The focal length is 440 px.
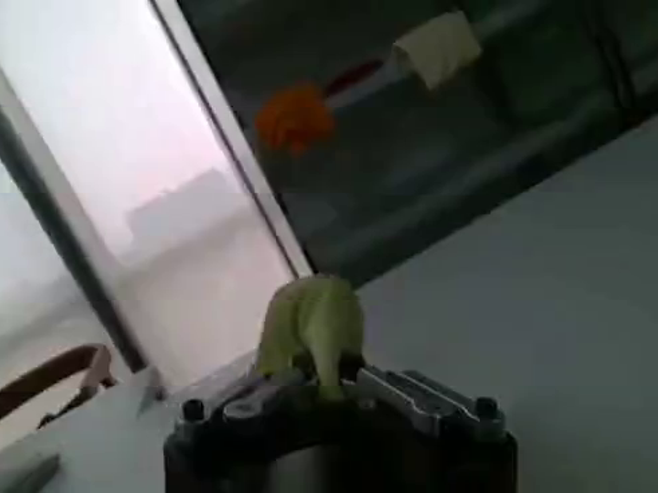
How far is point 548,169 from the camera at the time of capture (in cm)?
165.3

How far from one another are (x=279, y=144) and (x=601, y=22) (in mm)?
885

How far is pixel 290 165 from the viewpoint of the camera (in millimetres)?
1493

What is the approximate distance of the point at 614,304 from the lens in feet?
1.123

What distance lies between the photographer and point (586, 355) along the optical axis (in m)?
0.305

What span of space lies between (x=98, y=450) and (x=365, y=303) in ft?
1.254

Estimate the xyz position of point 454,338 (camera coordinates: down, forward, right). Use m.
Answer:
(0.081, 0.398, 0.110)

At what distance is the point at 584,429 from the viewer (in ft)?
0.820

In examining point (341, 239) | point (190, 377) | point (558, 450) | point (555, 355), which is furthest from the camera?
point (190, 377)

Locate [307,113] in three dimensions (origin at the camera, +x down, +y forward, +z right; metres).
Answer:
(-0.333, 1.106, -0.056)

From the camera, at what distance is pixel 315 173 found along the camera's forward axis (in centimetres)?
151.7

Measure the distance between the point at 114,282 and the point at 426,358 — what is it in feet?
4.969

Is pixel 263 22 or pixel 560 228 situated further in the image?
pixel 263 22

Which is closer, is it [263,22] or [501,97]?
[263,22]

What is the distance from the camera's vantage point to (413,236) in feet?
5.141

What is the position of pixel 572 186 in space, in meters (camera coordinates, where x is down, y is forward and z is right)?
(-0.080, 0.615, 0.326)

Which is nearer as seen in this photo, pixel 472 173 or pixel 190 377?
pixel 472 173

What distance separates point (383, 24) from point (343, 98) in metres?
0.564

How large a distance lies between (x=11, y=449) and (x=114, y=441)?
316 millimetres

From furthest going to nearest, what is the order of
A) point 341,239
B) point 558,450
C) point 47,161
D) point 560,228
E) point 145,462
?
point 47,161 > point 341,239 > point 560,228 > point 145,462 > point 558,450

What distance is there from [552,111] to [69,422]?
1.555 metres

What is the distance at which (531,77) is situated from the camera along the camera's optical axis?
1.469m

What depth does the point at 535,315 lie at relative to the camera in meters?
0.375
